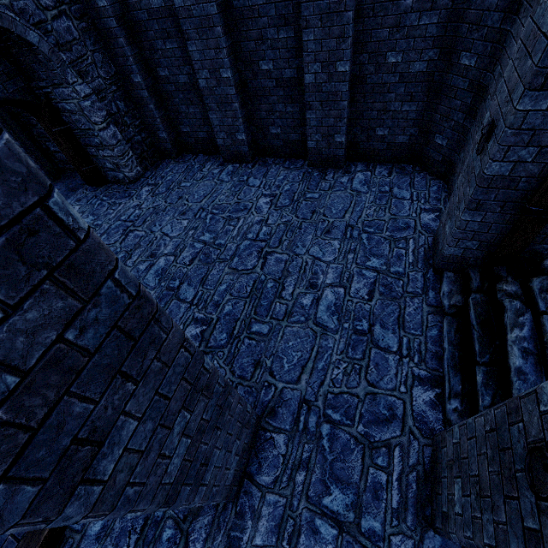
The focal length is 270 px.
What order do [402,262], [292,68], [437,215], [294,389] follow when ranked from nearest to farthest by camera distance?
1. [294,389]
2. [402,262]
3. [437,215]
4. [292,68]

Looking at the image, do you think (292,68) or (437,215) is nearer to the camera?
(437,215)

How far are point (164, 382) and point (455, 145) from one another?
7173 mm

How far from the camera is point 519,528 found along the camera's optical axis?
1.72 meters

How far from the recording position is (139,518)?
11.4 ft

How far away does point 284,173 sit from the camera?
7.77 m

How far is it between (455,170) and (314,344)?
494 cm

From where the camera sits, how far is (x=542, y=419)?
170 cm

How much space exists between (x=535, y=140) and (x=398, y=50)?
13.0ft

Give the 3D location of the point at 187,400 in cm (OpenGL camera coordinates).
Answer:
(-61, -89, -194)

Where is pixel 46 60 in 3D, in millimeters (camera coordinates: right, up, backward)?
(-4965, 4666, -5984)

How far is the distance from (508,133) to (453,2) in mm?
3677

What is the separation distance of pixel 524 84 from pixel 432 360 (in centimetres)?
351

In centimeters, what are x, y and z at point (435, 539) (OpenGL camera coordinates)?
(177, -292, -301)

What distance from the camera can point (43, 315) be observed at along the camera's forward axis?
94cm

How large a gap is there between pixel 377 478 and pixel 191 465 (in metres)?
2.51

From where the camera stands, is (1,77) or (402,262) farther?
(1,77)

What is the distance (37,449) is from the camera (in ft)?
3.29

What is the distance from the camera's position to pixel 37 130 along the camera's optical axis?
859 cm

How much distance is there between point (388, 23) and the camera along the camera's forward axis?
5.27 metres

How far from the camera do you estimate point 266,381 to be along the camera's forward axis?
14.1 ft

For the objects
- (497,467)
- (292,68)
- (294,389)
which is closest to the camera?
(497,467)

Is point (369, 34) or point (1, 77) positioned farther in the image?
point (1, 77)
